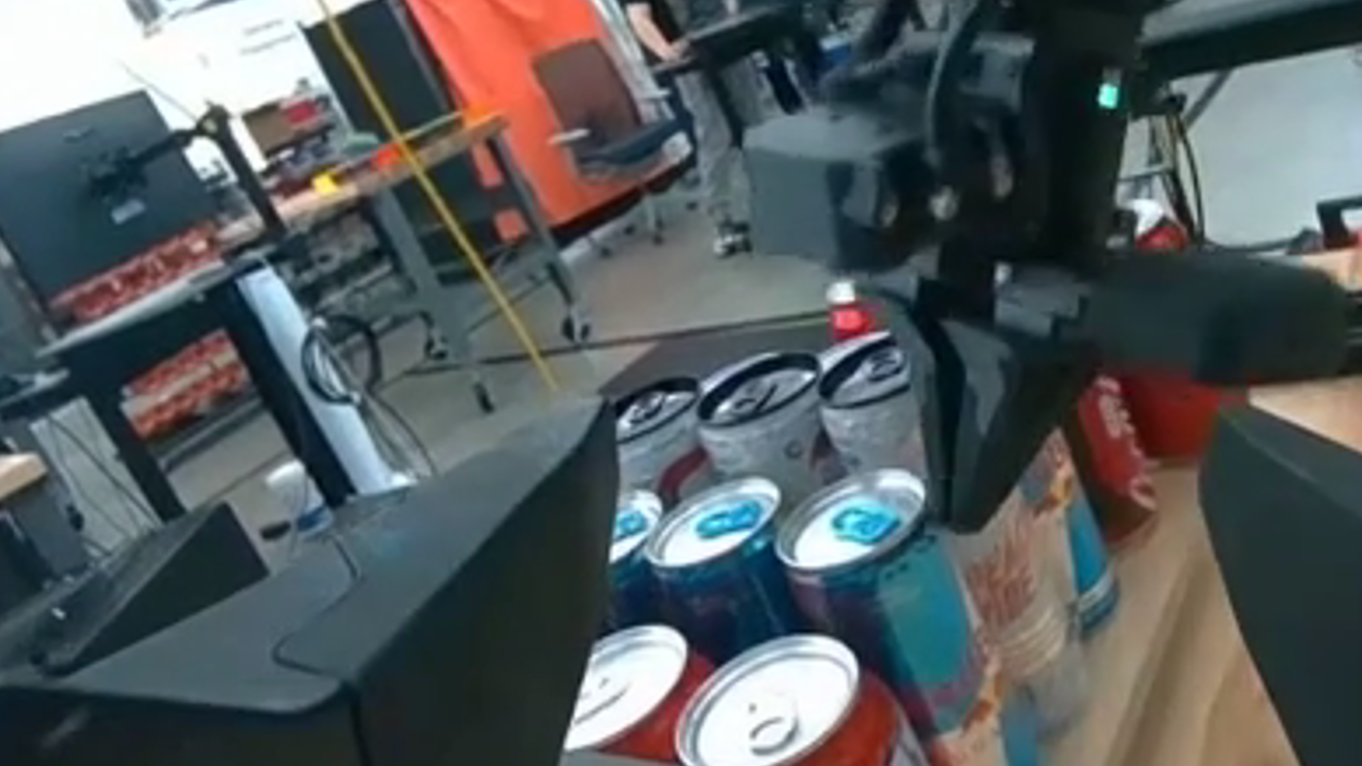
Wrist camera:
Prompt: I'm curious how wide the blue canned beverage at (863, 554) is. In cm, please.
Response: 4.2 cm

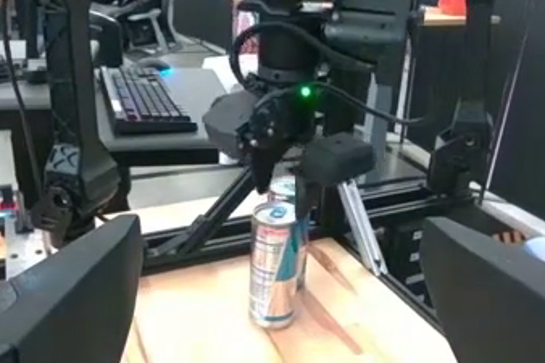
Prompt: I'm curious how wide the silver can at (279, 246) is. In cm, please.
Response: 5.1 cm

